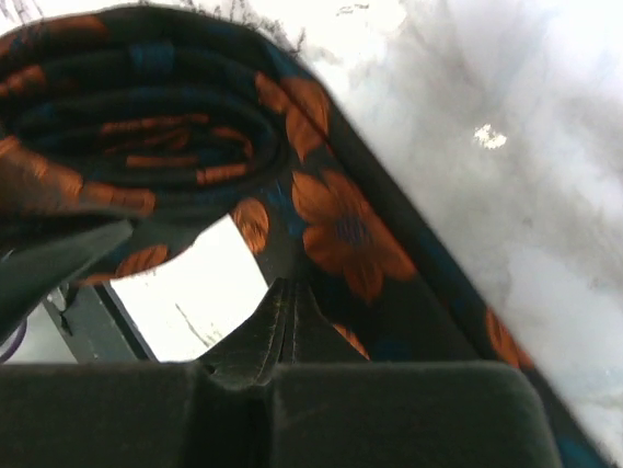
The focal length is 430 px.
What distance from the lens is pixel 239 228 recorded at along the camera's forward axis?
0.172 meters

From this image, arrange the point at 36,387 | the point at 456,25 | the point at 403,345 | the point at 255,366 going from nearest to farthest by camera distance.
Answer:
the point at 36,387 < the point at 255,366 < the point at 456,25 < the point at 403,345

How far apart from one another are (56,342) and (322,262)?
385 mm

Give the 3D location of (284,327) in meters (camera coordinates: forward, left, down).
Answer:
(0.100, 0.006, 0.021)

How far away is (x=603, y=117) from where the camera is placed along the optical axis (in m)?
0.087

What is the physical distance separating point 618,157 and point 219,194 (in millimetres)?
92

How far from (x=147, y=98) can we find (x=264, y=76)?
1.41 inches

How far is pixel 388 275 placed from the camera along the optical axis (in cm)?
12.8

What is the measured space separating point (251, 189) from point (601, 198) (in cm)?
8.6

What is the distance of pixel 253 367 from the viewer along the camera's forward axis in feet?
0.246

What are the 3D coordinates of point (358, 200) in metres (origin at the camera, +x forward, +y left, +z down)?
(0.128, -0.014, -0.010)

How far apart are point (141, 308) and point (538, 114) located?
0.246 meters

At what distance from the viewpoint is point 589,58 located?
0.280 ft

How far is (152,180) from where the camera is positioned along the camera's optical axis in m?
0.098

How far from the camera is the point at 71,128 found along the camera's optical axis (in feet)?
0.320

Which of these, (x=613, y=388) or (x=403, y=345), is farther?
(x=403, y=345)

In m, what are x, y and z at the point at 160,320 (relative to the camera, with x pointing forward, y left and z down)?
(0.259, 0.091, 0.052)

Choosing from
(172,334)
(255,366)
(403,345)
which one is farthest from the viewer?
(172,334)

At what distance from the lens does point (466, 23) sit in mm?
97

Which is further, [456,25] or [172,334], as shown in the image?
[172,334]

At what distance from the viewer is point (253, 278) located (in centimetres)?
18.3

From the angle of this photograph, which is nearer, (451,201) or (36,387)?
(36,387)
